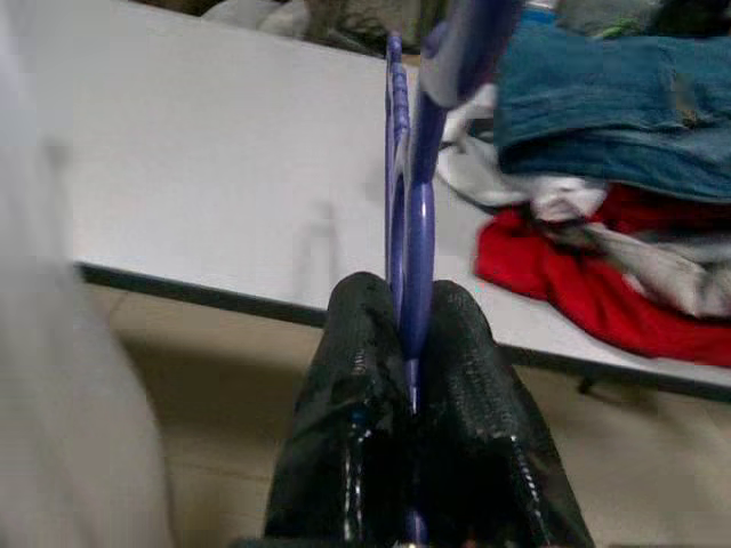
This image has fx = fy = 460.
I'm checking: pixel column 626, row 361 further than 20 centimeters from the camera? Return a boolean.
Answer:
True
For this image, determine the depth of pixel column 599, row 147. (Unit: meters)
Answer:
0.333 meters.
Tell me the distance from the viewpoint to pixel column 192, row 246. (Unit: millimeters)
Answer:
307 millimeters.
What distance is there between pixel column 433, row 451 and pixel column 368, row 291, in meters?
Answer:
0.027 meters.
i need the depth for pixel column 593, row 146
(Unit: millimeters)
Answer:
335 millimeters.
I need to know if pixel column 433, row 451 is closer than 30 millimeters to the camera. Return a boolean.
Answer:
False
